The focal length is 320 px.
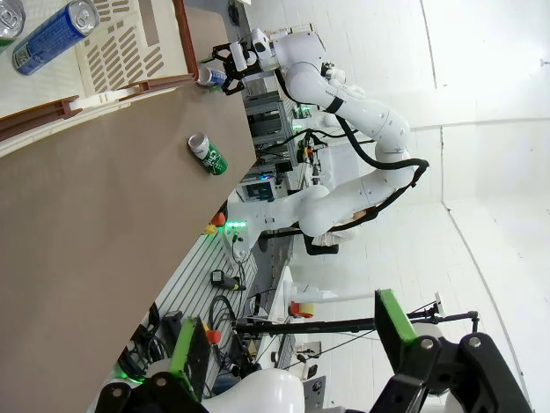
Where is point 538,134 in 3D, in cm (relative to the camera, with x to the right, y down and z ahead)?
(312.4, -87.3, 279.2)

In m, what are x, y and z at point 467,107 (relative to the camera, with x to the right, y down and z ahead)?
(2.169, -1.117, 3.025)

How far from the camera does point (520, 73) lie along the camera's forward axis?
260.9cm

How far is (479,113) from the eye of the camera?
9.845 feet

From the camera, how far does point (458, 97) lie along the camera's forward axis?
3013 millimetres

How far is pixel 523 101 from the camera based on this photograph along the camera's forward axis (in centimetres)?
272.6

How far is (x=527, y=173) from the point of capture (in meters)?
3.062

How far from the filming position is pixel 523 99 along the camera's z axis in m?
2.713

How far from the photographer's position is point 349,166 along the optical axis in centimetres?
234.9

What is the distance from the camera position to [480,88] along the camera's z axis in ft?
9.430

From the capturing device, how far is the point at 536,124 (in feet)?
9.046
